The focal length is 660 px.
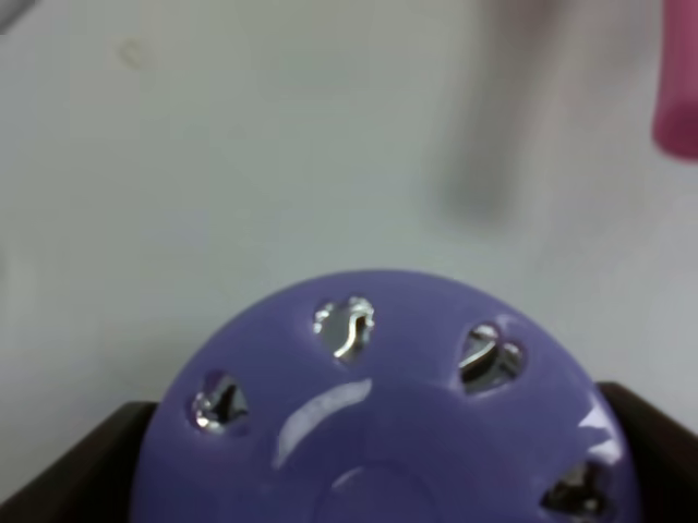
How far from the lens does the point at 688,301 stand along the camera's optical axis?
0.17m

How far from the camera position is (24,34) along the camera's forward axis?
196mm

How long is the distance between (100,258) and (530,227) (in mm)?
116

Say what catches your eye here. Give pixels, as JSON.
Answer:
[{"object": "lilac lid", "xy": [371, 435]}]

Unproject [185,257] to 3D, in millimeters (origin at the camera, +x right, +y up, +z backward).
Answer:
(-44, 0, -180)

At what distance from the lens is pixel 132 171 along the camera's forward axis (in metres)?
0.19

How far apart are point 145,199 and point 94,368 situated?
0.05 metres

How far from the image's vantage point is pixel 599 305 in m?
0.17

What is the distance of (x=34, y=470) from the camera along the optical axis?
0.565 ft

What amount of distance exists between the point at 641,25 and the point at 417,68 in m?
0.06

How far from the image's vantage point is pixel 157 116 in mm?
189

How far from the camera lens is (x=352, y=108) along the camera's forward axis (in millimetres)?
185

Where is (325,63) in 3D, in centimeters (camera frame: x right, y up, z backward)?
(-0.6, 5.5, -18.8)

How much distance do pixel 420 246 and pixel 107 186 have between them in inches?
3.48

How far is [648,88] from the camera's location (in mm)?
180
